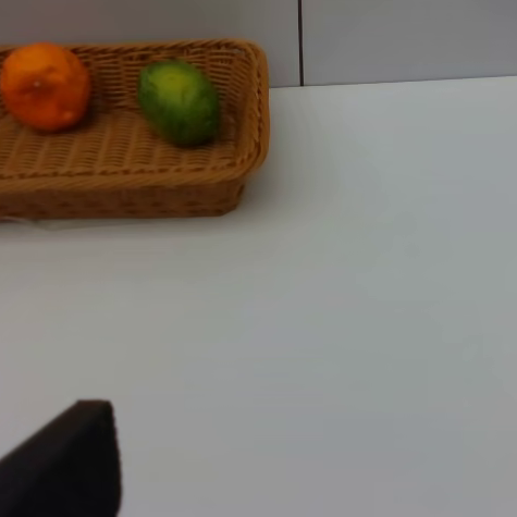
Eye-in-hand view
How far is it, along the gripper's heading, from the fingertips to the tan basket located at (118, 191)? Answer in inches. Round it.
14 inches.
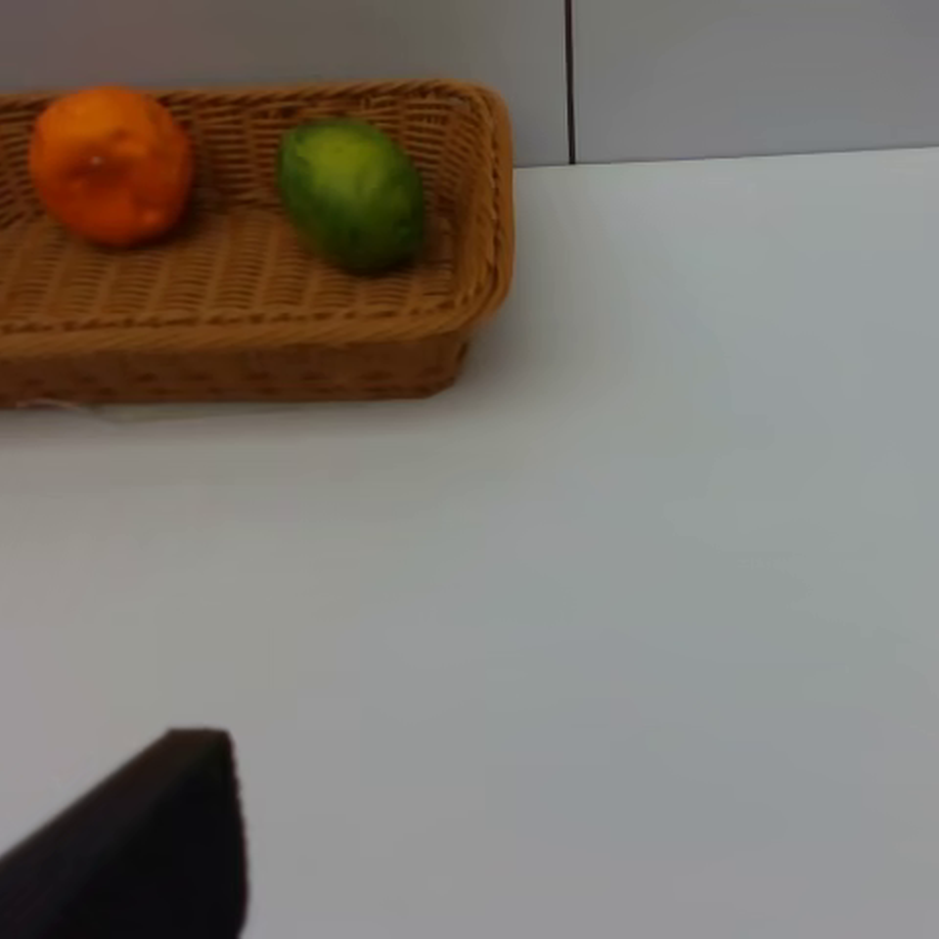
How far is it, along the gripper's heading, from the fingertips to the light tan basket located at (241, 315)? Answer in inches. Round it.
15 inches.
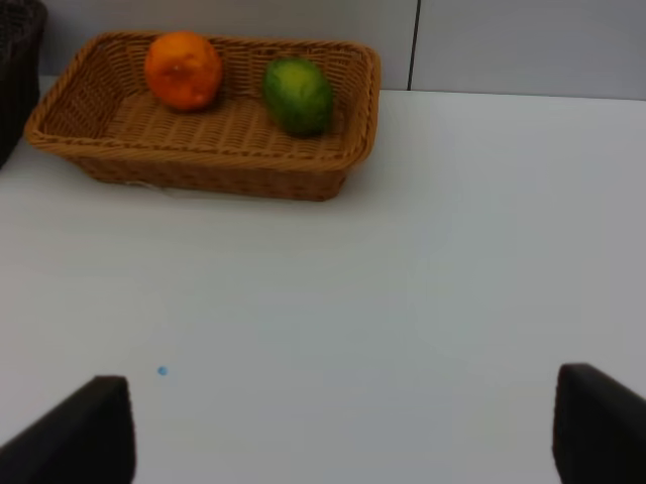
How far is it, along the gripper's heading, from the fingertips to the tan basket located at (202, 169)? Answer in inches. Round it.
16 inches.
